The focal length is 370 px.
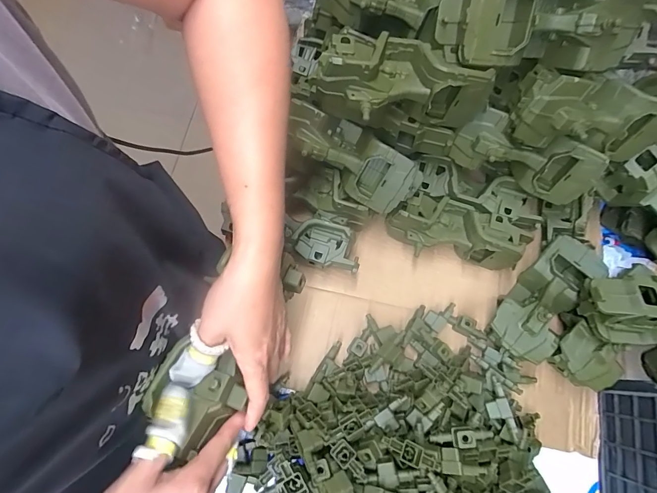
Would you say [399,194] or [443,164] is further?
[443,164]

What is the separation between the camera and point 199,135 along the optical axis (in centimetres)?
51.1

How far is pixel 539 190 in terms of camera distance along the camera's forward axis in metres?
0.462

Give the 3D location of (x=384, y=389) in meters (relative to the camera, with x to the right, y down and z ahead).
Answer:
(0.069, 0.176, 0.460)

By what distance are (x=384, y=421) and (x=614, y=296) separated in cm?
28.5

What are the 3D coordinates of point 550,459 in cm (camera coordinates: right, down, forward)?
(27.4, 26.2, 46.1)

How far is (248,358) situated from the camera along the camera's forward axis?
27.3cm

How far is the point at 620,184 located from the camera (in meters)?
0.483

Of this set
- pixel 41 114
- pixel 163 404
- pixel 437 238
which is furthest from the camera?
pixel 437 238

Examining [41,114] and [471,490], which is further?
[471,490]

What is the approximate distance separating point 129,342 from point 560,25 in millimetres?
448

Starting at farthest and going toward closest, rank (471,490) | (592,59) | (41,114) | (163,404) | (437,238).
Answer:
1. (437,238)
2. (471,490)
3. (592,59)
4. (163,404)
5. (41,114)

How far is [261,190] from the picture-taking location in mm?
256

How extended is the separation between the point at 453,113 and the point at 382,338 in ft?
0.910

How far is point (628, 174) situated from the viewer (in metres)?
0.471

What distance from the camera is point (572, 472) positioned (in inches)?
17.95

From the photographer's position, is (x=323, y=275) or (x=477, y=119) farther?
(x=323, y=275)

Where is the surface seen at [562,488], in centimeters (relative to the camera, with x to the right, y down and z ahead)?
(28.3, 29.3, 45.1)

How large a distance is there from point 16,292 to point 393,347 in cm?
38.5

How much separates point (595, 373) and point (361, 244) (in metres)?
0.319

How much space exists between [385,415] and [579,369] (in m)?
0.234

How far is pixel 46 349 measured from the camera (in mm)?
156

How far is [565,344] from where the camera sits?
0.438m
